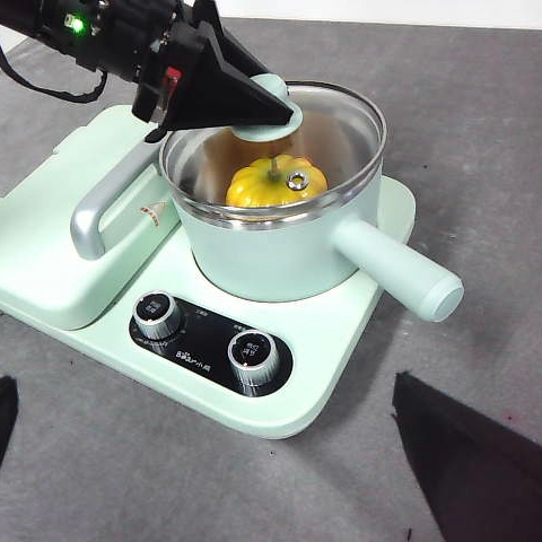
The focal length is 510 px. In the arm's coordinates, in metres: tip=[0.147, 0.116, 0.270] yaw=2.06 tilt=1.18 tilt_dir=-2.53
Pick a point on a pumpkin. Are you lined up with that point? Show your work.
Pumpkin: pixel (269, 188)
Spot straight below the gripper: below the picture
Gap right in the picture ≈ 0.015 m
Gap up in the picture ≈ 0.245 m
Picture right, in the arm's axes = (cos(yaw), sin(yaw)) = (cos(2.06), sin(2.06)) = (-0.470, 0.883)
Picture up, in the arm's axes = (-sin(yaw), cos(yaw)) = (-0.883, -0.470)
Move = gap right × picture right + gap up × picture up = 0.015 × (-0.470, 0.883) + 0.245 × (-0.883, -0.470) = (-0.223, -0.102) m
Target = tip + move = (0.147, 0.116) + (-0.223, -0.102) = (-0.076, 0.014) m
Length of the move = √((-0.223)² + (-0.102)²) = 0.245 m
Lined up (within 0.02 m)? 0.245 ≥ 0.02, so no
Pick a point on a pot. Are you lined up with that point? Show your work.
Pot: pixel (285, 254)
Spot straight below the gripper: below the picture
Gap right in the picture ≈ 0.019 m
Gap up in the picture ≈ 0.184 m
Picture right, in the arm's axes = (cos(yaw), sin(yaw)) = (cos(2.06), sin(2.06)) = (-0.470, 0.883)
Picture up, in the arm's axes = (-sin(yaw), cos(yaw)) = (-0.883, -0.470)
Move = gap right × picture right + gap up × picture up = 0.019 × (-0.470, 0.883) + 0.184 × (-0.883, -0.470) = (-0.171, -0.070) m
Target = tip + move = (0.147, 0.116) + (-0.171, -0.070) = (-0.024, 0.046) m
Length of the move = √((-0.171)² + (-0.070)²) = 0.185 m
Lined up (within 0.02 m)? 0.185 ≥ 0.02, so no
